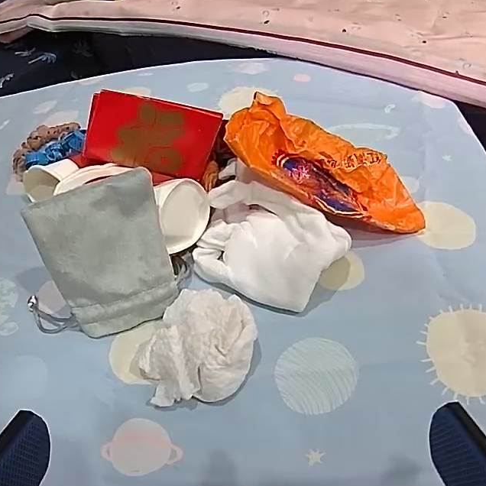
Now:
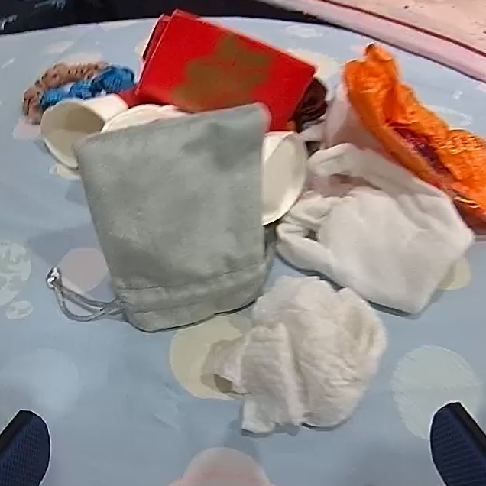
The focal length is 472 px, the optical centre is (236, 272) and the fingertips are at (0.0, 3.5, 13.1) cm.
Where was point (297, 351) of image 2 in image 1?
[184, 345]
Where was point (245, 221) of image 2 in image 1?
[151, 251]
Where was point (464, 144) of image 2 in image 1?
[360, 161]
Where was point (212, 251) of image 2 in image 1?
[130, 275]
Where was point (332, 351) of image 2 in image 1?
[206, 343]
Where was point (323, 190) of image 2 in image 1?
[231, 217]
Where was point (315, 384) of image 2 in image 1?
[196, 368]
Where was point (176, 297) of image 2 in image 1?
[109, 311]
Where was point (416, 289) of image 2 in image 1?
[296, 292]
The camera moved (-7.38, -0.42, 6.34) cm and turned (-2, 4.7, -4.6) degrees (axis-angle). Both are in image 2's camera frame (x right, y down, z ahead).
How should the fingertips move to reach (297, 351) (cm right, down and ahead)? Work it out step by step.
Same point in image 1: (184, 345)
Lens distortion: small
Without the rotation = (184, 345) rotated by (2, -4.7, 4.6) degrees = (140, 323)
Shift in x = 140 − 297 = -157 px
Pixels from centre = 140 − 236 = -96 px
Depth = (focal length × move right − pixels from centre × move ahead) / shift = (472 × (-7.38) − (-96) × 6.34) / (-157) = (-3483.36 − (-608.64)) / (-157) = -2874.72 / (-157) = 18.3 cm
Right of the camera = (x − centre x) × depth / focal length = (297 − 236) × 18.3 / 472 = 2.4 cm
Down from the camera = (y − centre y) × depth / focal length = (351 − 272) × 18.3 / 472 = 3.1 cm
Offset = (right, down, depth) − fingertips = (2.4, 3.1, 18.3) − (0.0, 3.5, 13.1) = (2.4, -0.4, 5.2) cm
If I closed now, would that point be between the fingertips? no
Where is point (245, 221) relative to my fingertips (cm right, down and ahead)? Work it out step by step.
Same point in image 1: (151, 251)
Lens distortion: small
Without the rotation = (151, 251) rotated by (2, -4.7, 4.6) degrees = (113, 225)
Shift in x = 113 − 245 = -132 px
Pixels from centre = 113 − 236 = -123 px
Depth = (focal length × move right − pixels from centre × move ahead) / shift = (472 × (-7.38) − (-123) × 6.34) / (-132) = (-3483.36 − (-779.82)) / (-132) = -2703.54 / (-132) = 20.5 cm
Right of the camera = (x − centre x) × depth / focal length = (245 − 236) × 20.5 / 472 = 0.4 cm
Down from the camera = (y − centre y) × depth / focal length = (221 − 272) × 20.5 / 472 = -2.2 cm
Offset = (right, down, depth) − fingertips = (0.4, -2.2, 20.5) − (0.0, 3.5, 13.1) = (0.4, -5.7, 7.4) cm
If I closed now, would that point be between the fingertips? no
